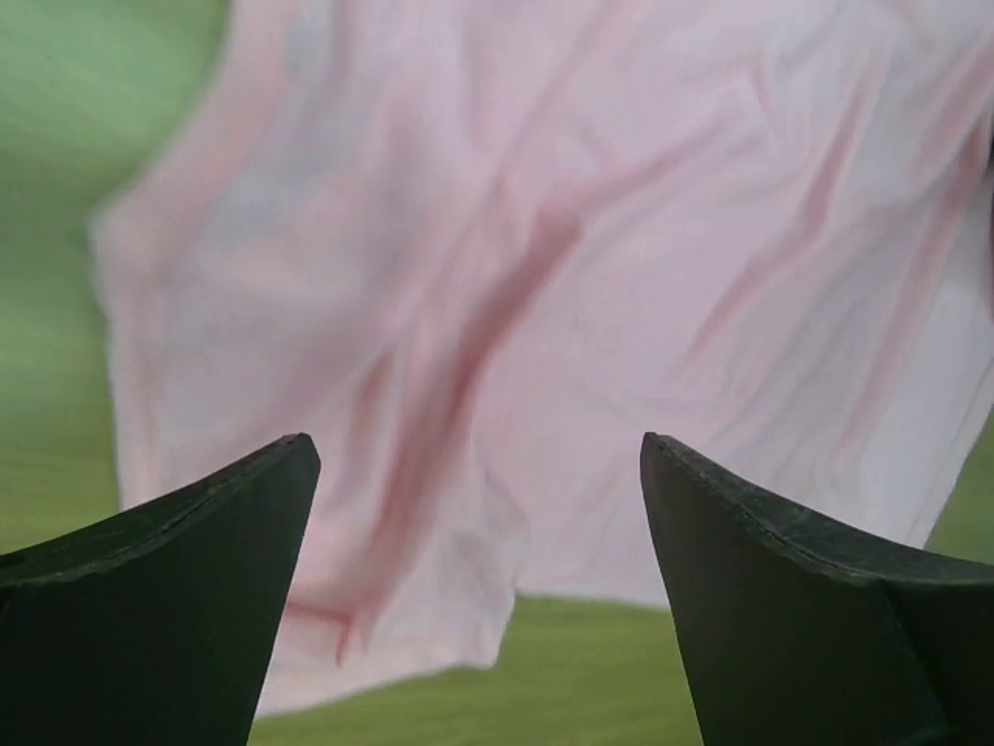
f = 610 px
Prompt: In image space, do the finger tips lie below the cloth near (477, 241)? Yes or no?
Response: Yes.

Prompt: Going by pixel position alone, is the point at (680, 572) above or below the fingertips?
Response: Below.

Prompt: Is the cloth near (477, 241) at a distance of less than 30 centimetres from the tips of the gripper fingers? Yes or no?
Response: Yes.

